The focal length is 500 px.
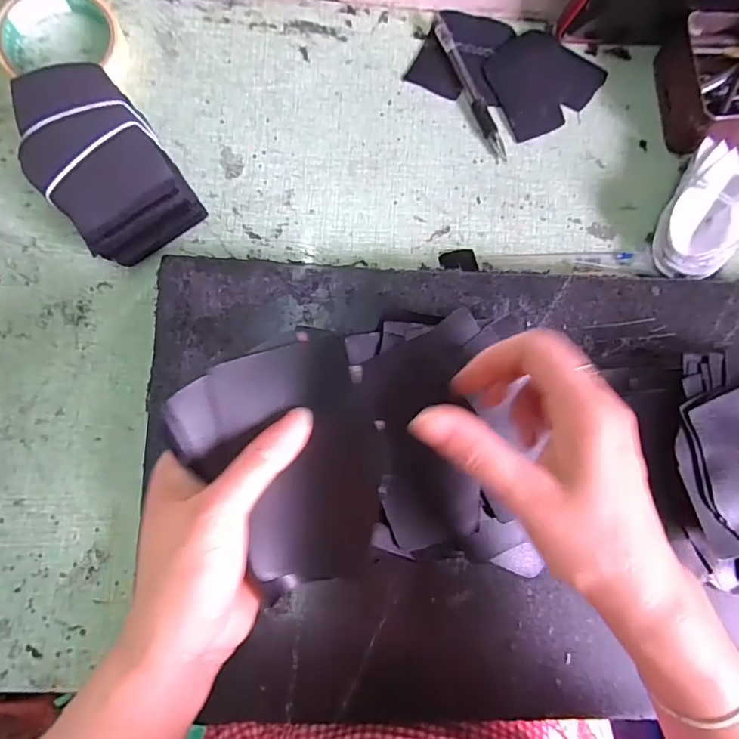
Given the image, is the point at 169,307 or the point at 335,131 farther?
the point at 335,131

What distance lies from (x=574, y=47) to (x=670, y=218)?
6.85 inches

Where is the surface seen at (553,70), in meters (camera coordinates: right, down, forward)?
(0.154, -0.251, 0.424)

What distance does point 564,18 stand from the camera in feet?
1.33

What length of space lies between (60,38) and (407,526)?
0.46 m

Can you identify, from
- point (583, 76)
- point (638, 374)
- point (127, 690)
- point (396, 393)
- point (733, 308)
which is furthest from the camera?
point (583, 76)

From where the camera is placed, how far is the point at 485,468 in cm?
21.4

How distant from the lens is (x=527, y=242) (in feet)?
1.30

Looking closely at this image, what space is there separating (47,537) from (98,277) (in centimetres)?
18.3

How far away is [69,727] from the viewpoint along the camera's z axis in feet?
0.68

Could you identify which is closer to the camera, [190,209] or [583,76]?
[190,209]

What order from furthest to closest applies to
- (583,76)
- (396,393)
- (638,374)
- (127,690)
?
(583,76), (638,374), (396,393), (127,690)

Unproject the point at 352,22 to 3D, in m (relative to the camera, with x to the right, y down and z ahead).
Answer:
(-0.014, -0.288, 0.418)

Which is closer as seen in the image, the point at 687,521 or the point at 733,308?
the point at 687,521

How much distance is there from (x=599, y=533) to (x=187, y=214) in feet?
1.06

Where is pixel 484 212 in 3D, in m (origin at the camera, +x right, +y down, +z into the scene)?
(0.091, -0.124, 0.398)

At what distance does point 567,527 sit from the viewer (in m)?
0.21

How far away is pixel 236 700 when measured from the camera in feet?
1.00

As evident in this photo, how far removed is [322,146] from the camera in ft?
1.30

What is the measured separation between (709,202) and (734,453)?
0.642ft

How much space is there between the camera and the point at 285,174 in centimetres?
39.1

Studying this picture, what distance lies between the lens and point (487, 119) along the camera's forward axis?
0.40m

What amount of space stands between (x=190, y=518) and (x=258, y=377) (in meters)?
0.07
